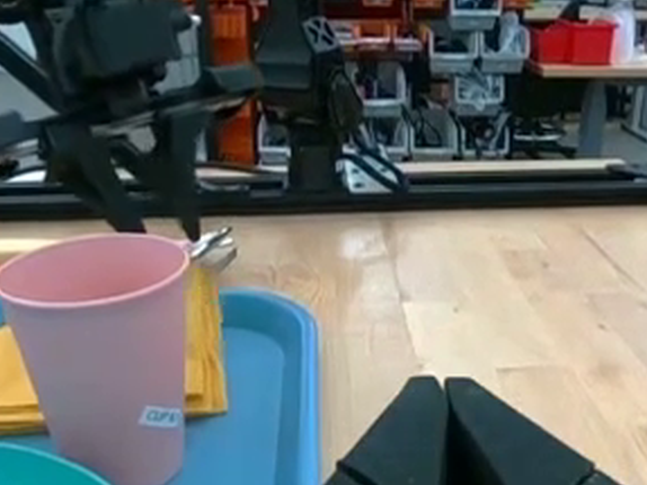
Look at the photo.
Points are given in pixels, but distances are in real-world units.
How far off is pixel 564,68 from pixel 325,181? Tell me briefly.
roughly 60.0 in
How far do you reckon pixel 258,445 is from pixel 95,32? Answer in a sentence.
It's about 9.1 in.
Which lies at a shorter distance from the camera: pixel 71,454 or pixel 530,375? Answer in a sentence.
Pixel 71,454 is nearer the lens.
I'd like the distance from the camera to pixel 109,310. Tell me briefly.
11.2 in or so.
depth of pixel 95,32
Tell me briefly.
About 15.6 in.
